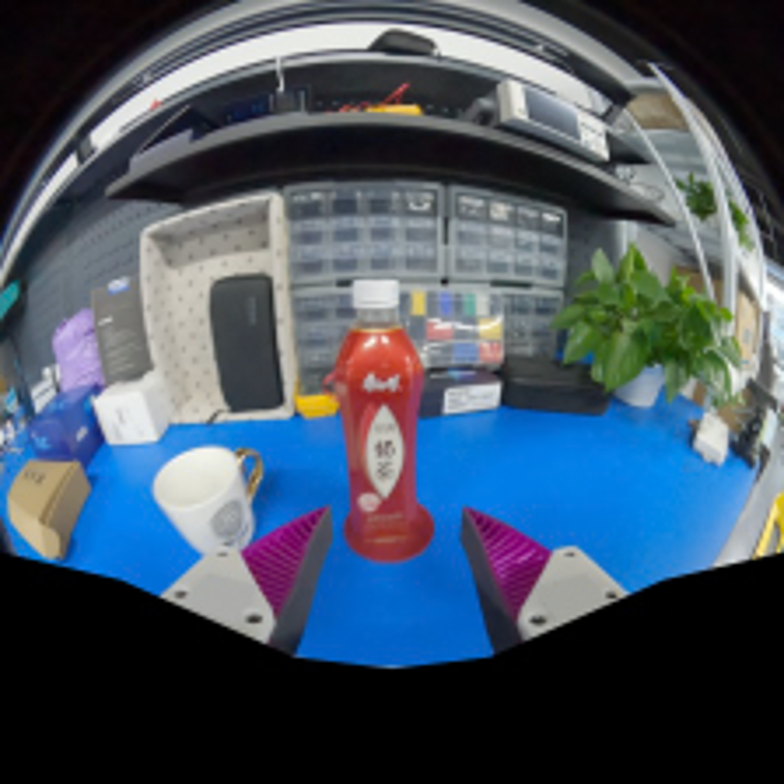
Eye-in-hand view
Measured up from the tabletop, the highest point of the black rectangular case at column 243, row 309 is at 21.8 centimeters.
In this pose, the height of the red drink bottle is 21.8 centimeters.
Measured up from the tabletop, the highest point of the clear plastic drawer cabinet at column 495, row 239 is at 36.0 centimeters.
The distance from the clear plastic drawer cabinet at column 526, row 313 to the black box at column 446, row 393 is 27.2 centimeters.
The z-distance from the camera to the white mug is 24.9 centimeters.
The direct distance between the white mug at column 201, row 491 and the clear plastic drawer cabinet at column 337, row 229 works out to 43.9 centimeters.
